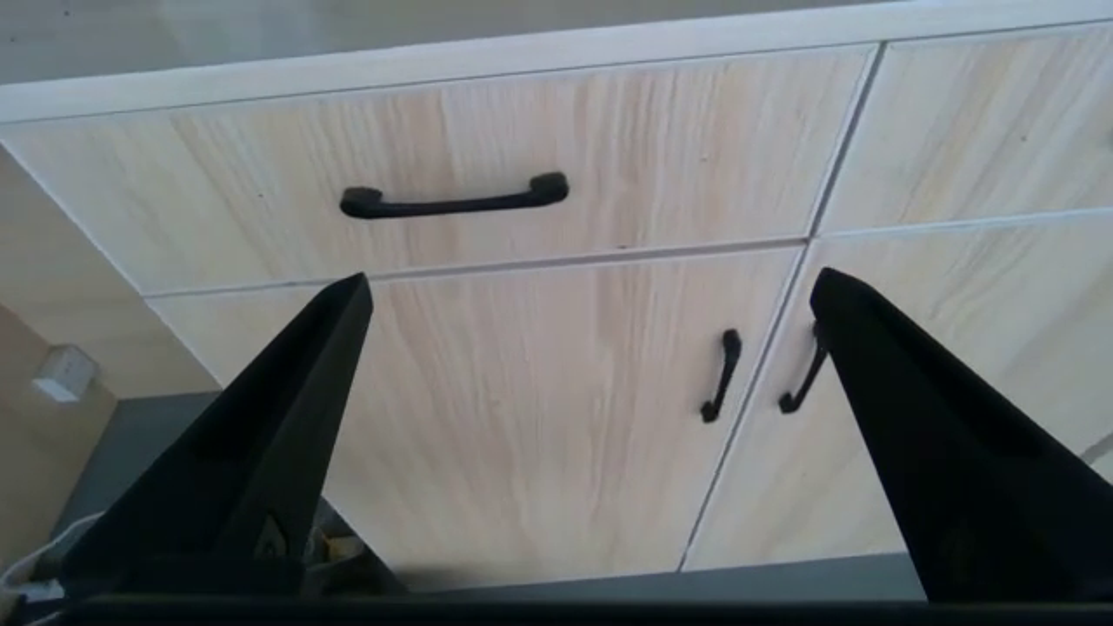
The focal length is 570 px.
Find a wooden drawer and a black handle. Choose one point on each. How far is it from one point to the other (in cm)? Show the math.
Wooden drawer: at (689, 145), depth: about 32.1 cm
Black handle: at (360, 202), depth: about 31.3 cm
Difference in the image plane: about 18.6 cm
Depth difference = 32.1 - 31.3 = 0.8 cm
Straight-line distance = sqrt(difference in the image plane^2 + depth difference^2) = sqrt(18.6^2 + 0.8^2) = 18.6 cm
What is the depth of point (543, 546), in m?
0.892
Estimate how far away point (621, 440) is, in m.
0.616
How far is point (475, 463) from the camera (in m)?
0.621
